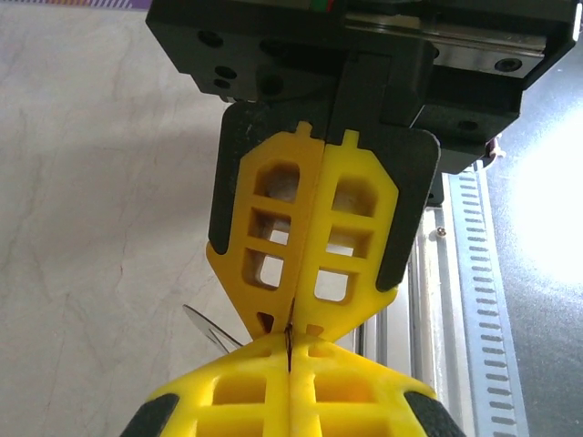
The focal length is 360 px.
### The spot at pixel (x=318, y=185) from the spot at pixel (x=412, y=214), distance (inches)? A rough figure will do.
1

### which is nearer, the spot at pixel (x=163, y=240) or the spot at pixel (x=318, y=185)
spot at pixel (x=318, y=185)

### How far is the spot at pixel (x=163, y=240) away from the spot at pixel (x=72, y=185) (inches)? A rough figure will do.
6

### How far is the spot at pixel (x=412, y=214) from where the picture was taken (inches)? A rough figure will do.
3

### Let me know whether the spot at pixel (x=148, y=54) is farther from the camera than 40 in.
nope

### Please tell me whether the spot at pixel (x=72, y=185) or the spot at pixel (x=437, y=22) is farther from the camera.
spot at pixel (x=72, y=185)

### Straight-line distance, the spot at pixel (x=148, y=54) to the spot at pixel (x=411, y=289) (inches)? A rough figure will do.
19

### Let me know the depth of the spot at pixel (x=411, y=289). In inches, please. A rough figure will do.
13

